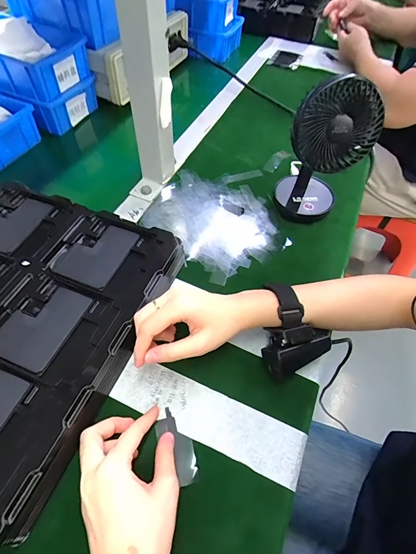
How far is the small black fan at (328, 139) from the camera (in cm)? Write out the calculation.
Edge pixels: (366, 78), (280, 215)
Real size ~ 22.3 cm
Apparent size = sqrt((366 - 280)**2 + (215 - 78)**2) = 162 px
Focal length ~ 310 px
Depth = focal length * real size / apparent size = 310 * 22.3 / 162 = 42.7 cm
